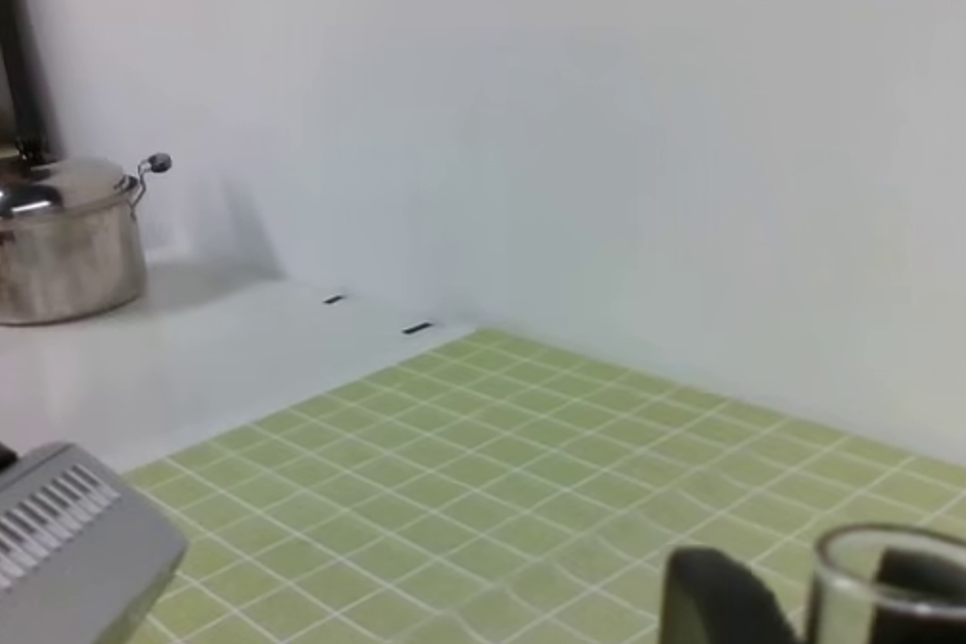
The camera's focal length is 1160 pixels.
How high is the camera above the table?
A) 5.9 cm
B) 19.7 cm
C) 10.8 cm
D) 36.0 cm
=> D
